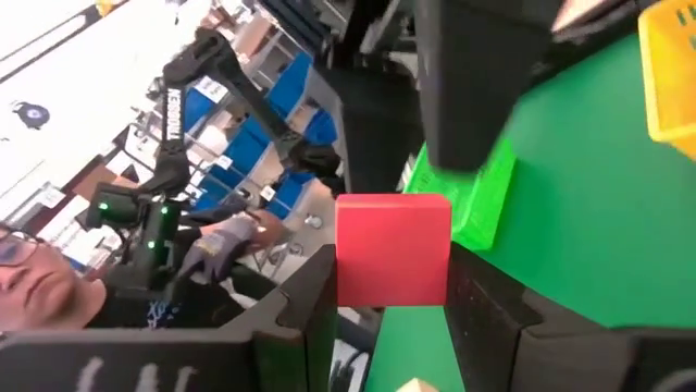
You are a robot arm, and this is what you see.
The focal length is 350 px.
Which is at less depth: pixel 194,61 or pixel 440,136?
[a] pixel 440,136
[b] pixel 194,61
[a]
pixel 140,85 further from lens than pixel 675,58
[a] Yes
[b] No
[a]
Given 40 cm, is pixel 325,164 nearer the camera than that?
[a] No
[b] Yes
[a]
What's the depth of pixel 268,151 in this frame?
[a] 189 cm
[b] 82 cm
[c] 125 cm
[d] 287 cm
[d]
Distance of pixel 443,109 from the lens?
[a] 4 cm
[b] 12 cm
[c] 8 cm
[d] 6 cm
[c]
